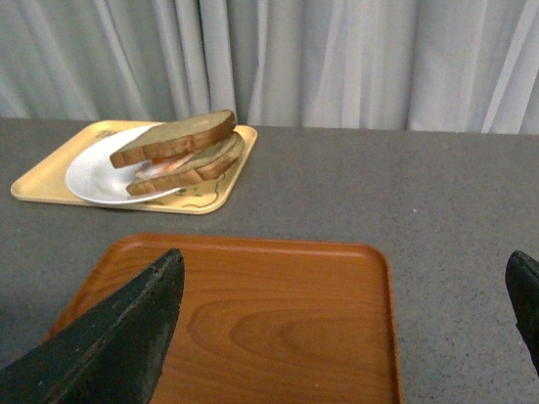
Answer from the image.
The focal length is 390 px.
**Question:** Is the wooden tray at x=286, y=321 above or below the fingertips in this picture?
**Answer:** Below

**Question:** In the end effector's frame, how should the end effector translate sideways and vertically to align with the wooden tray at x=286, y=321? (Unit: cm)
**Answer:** Left by 3.4 centimetres and down by 22.9 centimetres

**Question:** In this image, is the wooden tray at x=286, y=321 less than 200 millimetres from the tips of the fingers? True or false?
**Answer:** False

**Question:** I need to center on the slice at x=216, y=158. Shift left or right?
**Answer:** Left

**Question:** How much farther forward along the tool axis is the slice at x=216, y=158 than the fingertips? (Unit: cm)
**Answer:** Around 34.1 centimetres

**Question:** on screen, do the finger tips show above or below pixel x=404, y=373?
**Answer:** Above

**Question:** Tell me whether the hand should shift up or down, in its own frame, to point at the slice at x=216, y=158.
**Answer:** Down

